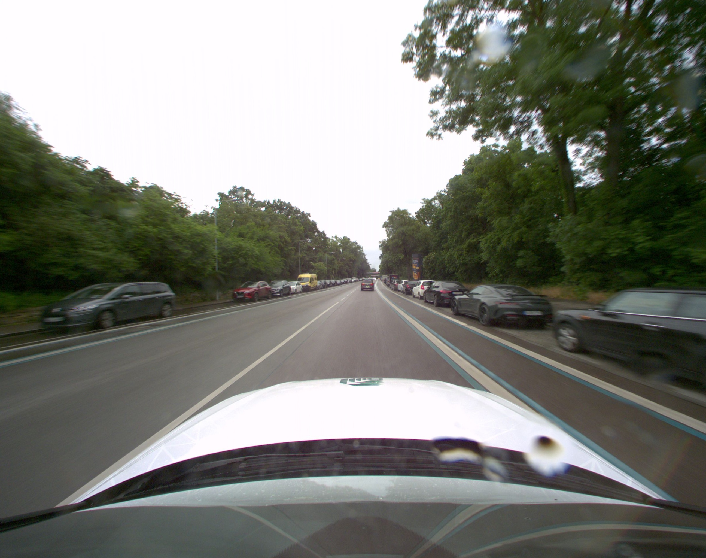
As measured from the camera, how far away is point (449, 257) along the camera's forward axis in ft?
99.4

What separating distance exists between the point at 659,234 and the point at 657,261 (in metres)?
3.17

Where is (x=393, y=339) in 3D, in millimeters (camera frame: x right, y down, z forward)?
(907, 1577, 6779)

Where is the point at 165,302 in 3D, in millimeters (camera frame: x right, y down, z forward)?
(-8979, 1135, 12332)

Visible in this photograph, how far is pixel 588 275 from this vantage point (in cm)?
1334

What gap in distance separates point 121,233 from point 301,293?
690 inches

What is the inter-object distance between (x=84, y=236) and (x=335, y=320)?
1255 cm

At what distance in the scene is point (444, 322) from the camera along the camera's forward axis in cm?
942

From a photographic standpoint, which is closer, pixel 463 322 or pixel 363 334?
pixel 363 334

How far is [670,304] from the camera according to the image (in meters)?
3.97

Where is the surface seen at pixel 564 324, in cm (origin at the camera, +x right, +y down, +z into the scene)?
(445, 99, 569)

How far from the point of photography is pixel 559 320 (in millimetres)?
5914

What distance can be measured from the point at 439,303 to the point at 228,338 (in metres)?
10.9

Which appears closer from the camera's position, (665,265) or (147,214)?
(665,265)

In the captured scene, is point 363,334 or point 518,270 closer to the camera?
point 363,334

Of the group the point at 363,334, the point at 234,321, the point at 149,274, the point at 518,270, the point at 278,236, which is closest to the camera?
the point at 363,334

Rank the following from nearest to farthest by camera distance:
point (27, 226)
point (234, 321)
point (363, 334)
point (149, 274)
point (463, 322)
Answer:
point (363, 334) < point (463, 322) < point (234, 321) < point (27, 226) < point (149, 274)

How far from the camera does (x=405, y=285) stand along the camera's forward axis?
2618 cm

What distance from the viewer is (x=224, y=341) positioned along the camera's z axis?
6763 mm

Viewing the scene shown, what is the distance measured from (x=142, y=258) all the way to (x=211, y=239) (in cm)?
456

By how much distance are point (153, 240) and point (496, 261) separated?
943 inches

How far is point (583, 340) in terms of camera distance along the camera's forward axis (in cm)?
520

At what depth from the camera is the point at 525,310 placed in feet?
25.5
